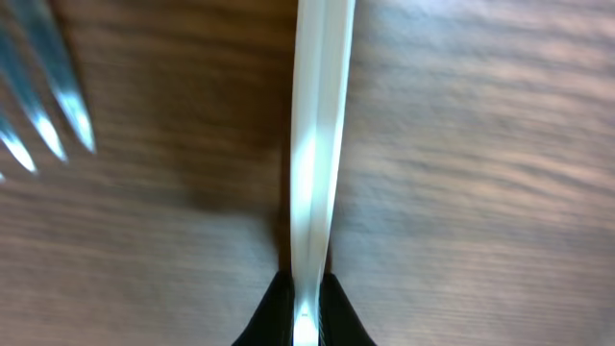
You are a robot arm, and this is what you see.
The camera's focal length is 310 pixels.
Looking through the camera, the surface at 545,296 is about ten centimetres away.
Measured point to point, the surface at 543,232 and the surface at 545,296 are three centimetres apart.
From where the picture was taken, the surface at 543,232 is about nine centimetres away.
